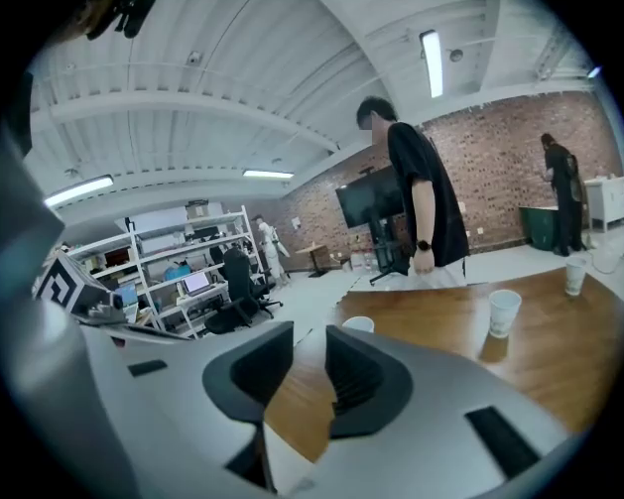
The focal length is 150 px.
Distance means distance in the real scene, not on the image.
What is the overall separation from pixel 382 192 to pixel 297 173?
8.629 ft

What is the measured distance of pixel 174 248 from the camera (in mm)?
1922

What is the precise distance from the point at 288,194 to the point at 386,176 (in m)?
3.009

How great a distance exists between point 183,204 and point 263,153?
81.47 inches

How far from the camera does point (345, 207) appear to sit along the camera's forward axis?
2.385 meters

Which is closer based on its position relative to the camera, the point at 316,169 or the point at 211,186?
the point at 211,186

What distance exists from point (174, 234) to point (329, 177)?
11.018 ft

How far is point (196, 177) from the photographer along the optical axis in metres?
2.214

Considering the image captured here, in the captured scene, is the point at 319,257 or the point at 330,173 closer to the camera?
the point at 330,173

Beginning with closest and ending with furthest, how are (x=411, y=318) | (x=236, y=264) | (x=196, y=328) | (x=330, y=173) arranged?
(x=411, y=318)
(x=236, y=264)
(x=196, y=328)
(x=330, y=173)

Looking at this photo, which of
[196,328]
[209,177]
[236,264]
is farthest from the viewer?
[209,177]

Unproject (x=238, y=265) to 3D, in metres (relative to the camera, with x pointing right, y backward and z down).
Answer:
(-0.831, -1.591, 0.182)

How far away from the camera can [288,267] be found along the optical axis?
506.1 cm

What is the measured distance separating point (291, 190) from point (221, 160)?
208.0cm

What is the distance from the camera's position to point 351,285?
256.8 cm

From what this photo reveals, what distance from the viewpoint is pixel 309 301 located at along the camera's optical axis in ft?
8.038

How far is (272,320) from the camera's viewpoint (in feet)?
6.872

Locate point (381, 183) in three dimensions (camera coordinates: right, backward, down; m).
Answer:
(1.006, -1.941, -0.959)

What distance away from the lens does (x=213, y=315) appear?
57.72 inches

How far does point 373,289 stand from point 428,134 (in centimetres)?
284.0

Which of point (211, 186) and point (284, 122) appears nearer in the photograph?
point (284, 122)

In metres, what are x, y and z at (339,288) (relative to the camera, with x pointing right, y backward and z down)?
(0.497, -2.612, 0.694)

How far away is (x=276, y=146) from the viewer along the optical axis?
8.219ft
